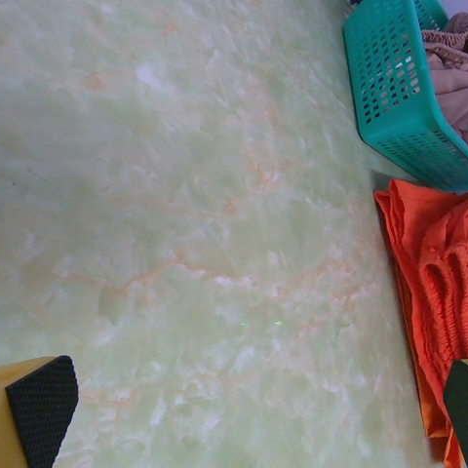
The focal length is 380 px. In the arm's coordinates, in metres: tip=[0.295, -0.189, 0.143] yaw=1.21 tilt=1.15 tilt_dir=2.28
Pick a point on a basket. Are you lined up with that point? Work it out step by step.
Basket: pixel (396, 88)
Where the gripper would land, going straight down: (58, 372)
Offset right in the picture: about 0.283 m
Offset up in the picture: about 0.324 m
Picture right, in the arm's axes = (cos(yaw), sin(yaw)) = (cos(1.21), sin(1.21)) = (0.353, 0.936)
Picture up, in the arm's axes = (-sin(yaw), cos(yaw)) = (-0.936, 0.353)
Move = offset right * picture right + offset up * picture up = 0.283 * (0.353, 0.936) + 0.324 * (-0.936, 0.353) = (-0.203, 0.379) m
Target = tip + move = (0.295, -0.189) + (-0.203, 0.379) = (0.092, 0.190) m
Length of the move = sqrt((-0.203)^2 + 0.379^2) = 0.430 m
Lined up (within 0.02 m)? 0.430 >= 0.02, so no
